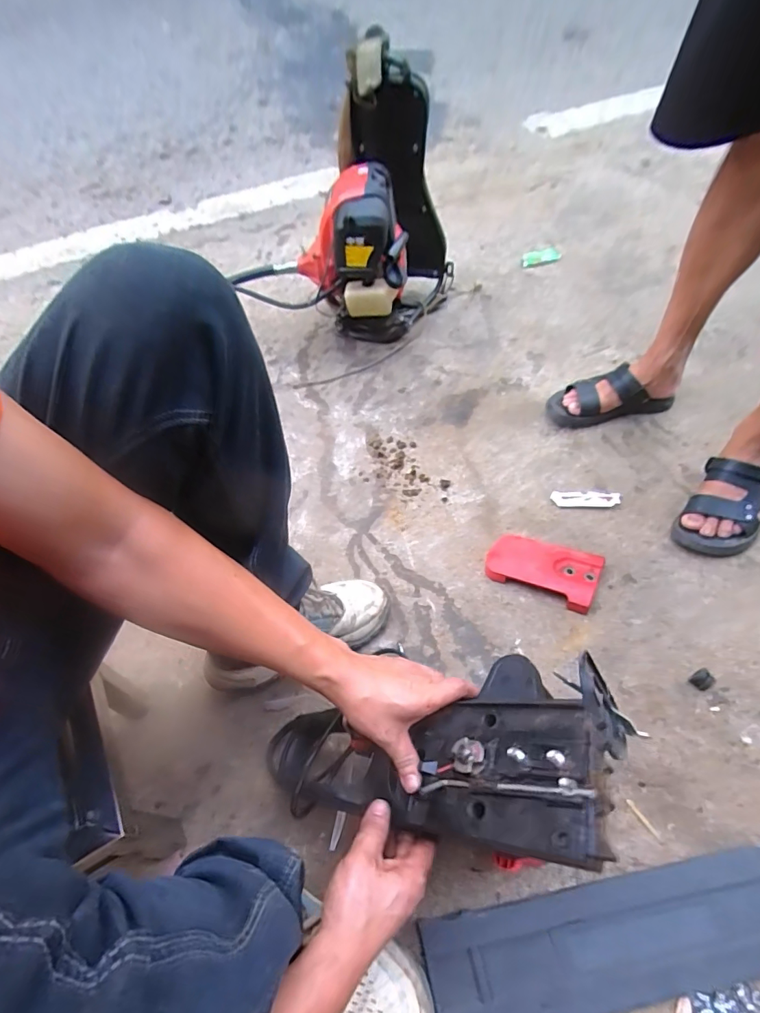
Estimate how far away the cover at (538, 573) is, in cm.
72.2
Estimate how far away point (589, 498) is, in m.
0.812
